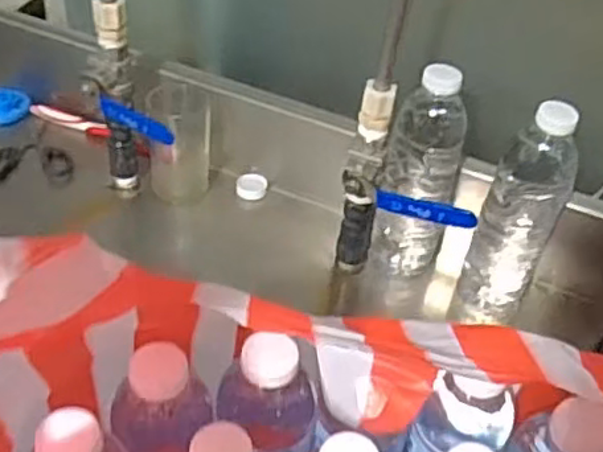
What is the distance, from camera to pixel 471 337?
41.8cm

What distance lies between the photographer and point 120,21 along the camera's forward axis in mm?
679

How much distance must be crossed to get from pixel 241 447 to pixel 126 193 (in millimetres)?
476

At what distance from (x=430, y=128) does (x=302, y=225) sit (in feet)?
0.764

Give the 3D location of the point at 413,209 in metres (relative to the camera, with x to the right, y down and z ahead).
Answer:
(0.089, -0.013, 0.621)

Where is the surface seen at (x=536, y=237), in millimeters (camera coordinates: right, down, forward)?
(206, 10, 685)

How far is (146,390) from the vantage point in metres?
0.411

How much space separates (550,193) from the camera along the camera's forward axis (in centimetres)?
64.9

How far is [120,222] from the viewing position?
0.845 metres

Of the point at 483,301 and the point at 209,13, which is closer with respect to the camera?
the point at 483,301

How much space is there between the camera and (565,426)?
0.389 m

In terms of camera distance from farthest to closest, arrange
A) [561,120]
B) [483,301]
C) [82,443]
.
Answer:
1. [483,301]
2. [561,120]
3. [82,443]

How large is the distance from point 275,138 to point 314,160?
0.047 metres

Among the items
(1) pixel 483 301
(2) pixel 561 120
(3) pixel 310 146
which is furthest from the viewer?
(3) pixel 310 146

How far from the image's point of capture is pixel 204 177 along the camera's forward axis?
80.0cm

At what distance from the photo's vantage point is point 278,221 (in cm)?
84.2

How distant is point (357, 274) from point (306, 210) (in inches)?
3.84

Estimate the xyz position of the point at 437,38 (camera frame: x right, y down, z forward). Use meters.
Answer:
(0.128, -0.177, 0.743)

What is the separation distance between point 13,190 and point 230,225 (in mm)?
228

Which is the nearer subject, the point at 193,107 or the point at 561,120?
the point at 561,120

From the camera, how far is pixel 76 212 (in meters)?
0.830

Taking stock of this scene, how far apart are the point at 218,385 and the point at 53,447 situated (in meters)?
0.105

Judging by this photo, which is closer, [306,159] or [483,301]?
[483,301]
